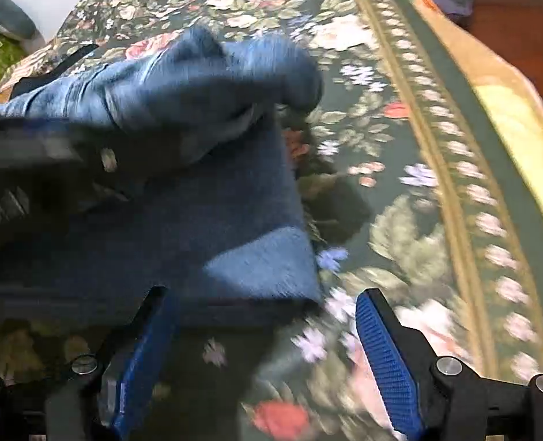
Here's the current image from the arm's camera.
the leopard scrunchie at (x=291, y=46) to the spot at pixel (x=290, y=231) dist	not visible
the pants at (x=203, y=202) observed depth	6.4 inches
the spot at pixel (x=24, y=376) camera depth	4.6 inches
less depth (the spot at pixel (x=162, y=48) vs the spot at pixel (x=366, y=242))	the spot at pixel (x=366, y=242)
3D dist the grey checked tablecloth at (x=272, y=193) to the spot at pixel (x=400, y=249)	not in frame
